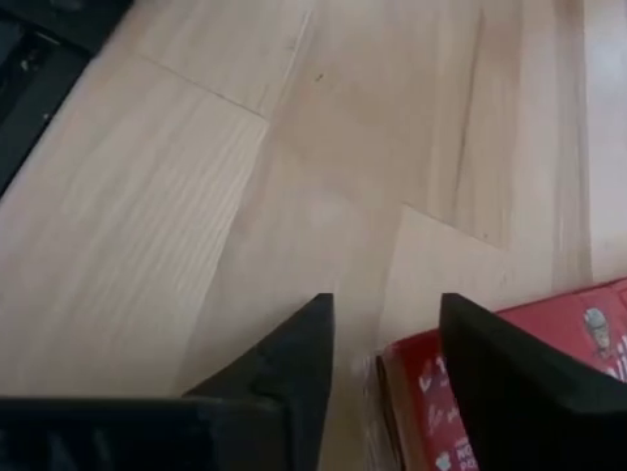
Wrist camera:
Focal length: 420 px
How long would a straight line from the point at 139,319 to the point at 447,399 be?
[A] 33.0 cm
[B] 19.8 cm
[C] 7.1 cm
[D] 11.9 cm
=> C
Say which is more distant from the camera: the point at 611,365 or the point at 447,399.
[A] the point at 447,399
[B] the point at 611,365
=> B
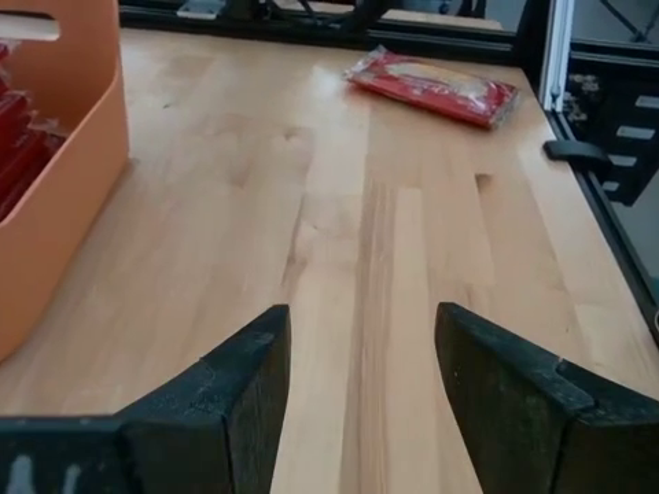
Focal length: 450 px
How long would a straight line from the point at 194,284 to the point at 505,92 be?
[A] 38.8 cm
[B] 211.5 cm
[C] 120.1 cm
[D] 68.3 cm
=> A
Say which is more distant from the camera: the point at 179,99 or the point at 416,196.
[A] the point at 179,99
[B] the point at 416,196
=> A
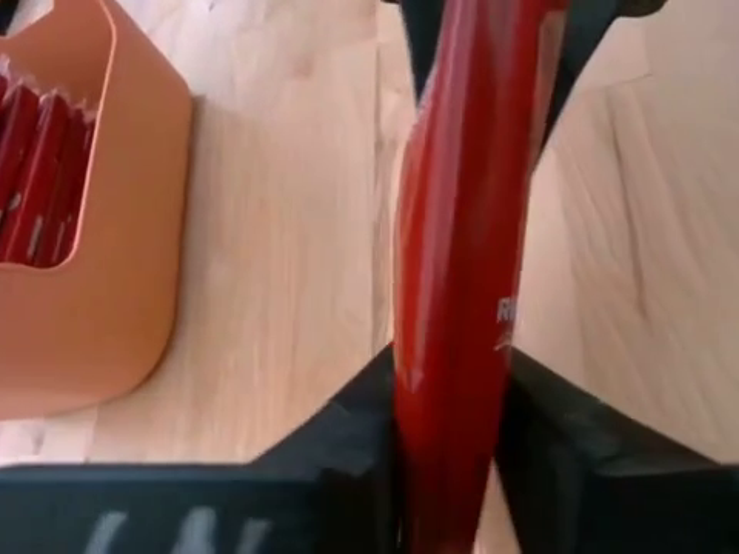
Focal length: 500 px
How long would a straight line from the point at 233,28 to the point at 417,423 be?
[A] 39.4 cm
[B] 169.2 cm
[C] 19.0 cm
[D] 81.7 cm
=> A
Say which is more distant from the camera: the point at 417,423 or the point at 548,168.
[A] the point at 417,423
[B] the point at 548,168
=> B
